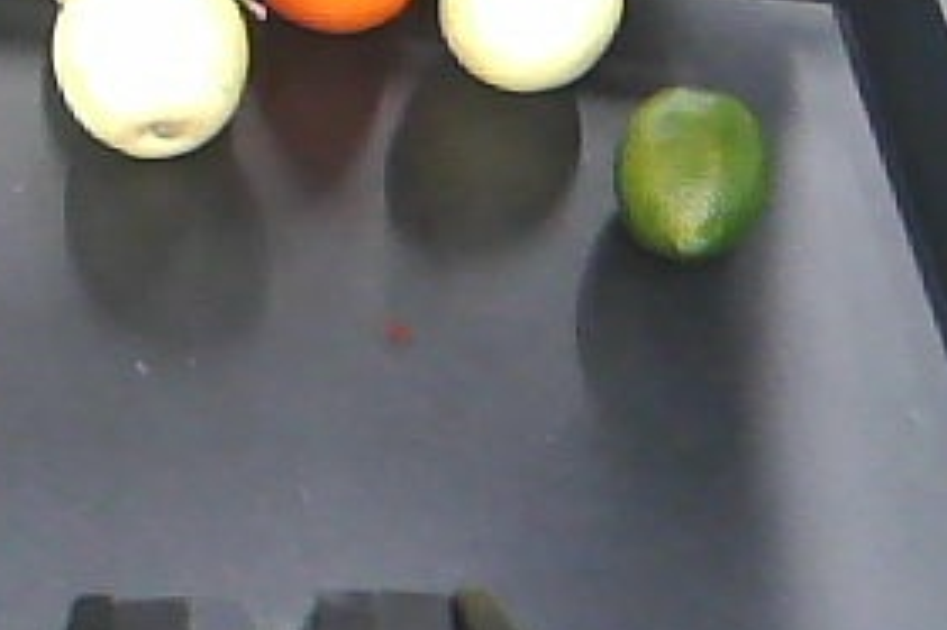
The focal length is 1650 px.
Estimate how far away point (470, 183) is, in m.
0.721
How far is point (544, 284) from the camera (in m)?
0.684
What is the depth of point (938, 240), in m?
0.712
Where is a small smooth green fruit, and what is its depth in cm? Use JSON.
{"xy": [692, 173], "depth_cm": 66.5}
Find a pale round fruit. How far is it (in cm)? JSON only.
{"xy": [153, 42], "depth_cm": 66.5}
